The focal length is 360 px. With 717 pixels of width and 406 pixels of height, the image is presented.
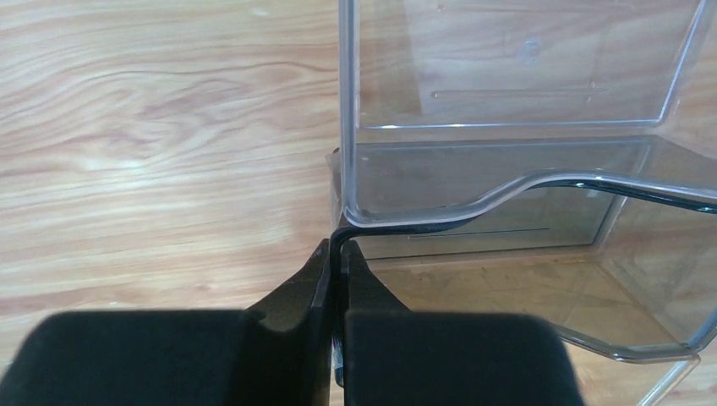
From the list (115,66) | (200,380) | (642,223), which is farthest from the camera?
(642,223)

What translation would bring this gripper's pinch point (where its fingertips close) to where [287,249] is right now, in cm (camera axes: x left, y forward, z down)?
(3.4, 6.5, 0.9)

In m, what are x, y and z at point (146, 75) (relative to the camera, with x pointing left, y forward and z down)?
(0.093, 0.161, -0.056)

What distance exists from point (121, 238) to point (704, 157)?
313mm

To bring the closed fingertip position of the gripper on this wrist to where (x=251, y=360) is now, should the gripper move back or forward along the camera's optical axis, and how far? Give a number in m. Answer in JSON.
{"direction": "back", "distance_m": 0.112}

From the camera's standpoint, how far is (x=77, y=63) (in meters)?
0.16

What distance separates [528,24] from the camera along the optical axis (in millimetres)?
152

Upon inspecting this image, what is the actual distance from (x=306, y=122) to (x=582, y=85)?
0.13 m

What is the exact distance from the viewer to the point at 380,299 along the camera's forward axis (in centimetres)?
8.5

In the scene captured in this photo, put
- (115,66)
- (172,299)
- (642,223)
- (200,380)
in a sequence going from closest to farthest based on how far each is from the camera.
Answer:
(200,380) < (115,66) < (642,223) < (172,299)

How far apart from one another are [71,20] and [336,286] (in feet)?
0.52

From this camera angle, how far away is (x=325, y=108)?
170mm

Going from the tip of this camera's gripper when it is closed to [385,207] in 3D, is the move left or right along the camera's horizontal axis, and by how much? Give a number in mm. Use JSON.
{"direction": "right", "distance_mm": 20}

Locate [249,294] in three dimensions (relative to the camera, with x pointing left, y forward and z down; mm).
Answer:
(68, 233, 60)

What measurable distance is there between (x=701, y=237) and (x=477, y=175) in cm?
14.6

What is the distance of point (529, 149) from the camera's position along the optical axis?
0.578 feet

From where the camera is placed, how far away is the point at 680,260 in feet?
0.70

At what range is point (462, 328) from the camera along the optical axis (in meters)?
0.03

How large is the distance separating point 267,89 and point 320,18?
39 mm

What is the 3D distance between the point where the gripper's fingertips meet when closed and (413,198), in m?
0.04

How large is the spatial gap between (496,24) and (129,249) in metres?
0.23

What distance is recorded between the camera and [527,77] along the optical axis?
0.16 m

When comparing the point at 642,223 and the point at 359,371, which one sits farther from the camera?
the point at 642,223

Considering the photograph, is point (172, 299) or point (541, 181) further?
point (172, 299)

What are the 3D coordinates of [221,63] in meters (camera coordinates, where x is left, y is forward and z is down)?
(0.059, 0.159, -0.061)

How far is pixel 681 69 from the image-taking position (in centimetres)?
16.2

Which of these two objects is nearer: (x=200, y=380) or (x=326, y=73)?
(x=200, y=380)
